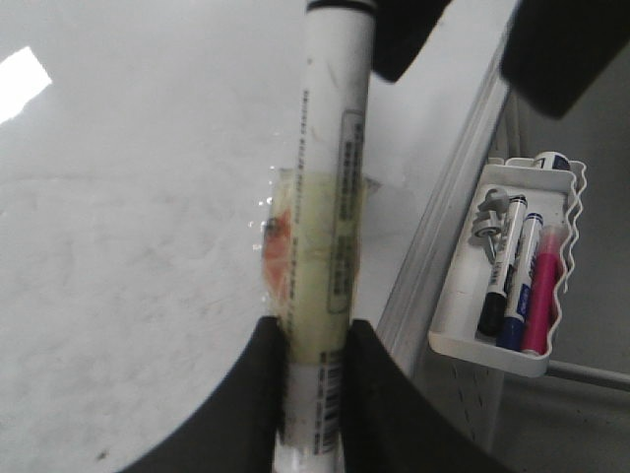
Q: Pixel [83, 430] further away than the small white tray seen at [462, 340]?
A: no
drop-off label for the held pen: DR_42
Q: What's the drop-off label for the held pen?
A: The drop-off label for the held pen is DR_42.
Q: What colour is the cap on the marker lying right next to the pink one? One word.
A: Blue
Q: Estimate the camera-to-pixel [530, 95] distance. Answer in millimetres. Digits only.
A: 101
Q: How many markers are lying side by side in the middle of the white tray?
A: There are three markers lying side by side in the tray.
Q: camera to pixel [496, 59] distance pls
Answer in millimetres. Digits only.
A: 343
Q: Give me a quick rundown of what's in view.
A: A white pen-like object is upright in the foreground between dark gripper fingers, in front of a pale, glossy board with a blurry yellow and red patch behind it. To the right, a white tray with a wavy edge holds markers and some small grey metallic items.
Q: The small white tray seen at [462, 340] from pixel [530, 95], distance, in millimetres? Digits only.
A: 289
